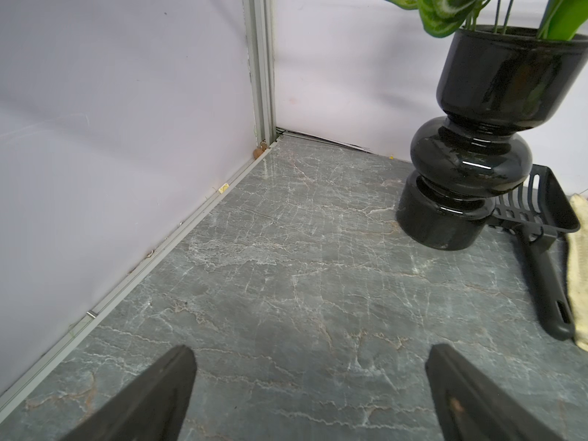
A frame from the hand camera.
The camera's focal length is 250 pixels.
What is the distance between the camera and point (516, 184)? A rough figure will do. Spell it out. eight inches
How far does point (157, 379) lie from the point of view of this shot? A rough figure will do. Spell it out. three inches
Distance of point (47, 370) from the lens? A rough figure will do. Spell it out. eight inches
Identify whichever of point (556, 219) and point (517, 160) lies farther from the camera. point (556, 219)
Point (288, 327) or point (310, 412), farther from camera? point (288, 327)
How far is point (310, 412) from point (516, 184)? A rough figure will do. Spell it out. nine inches
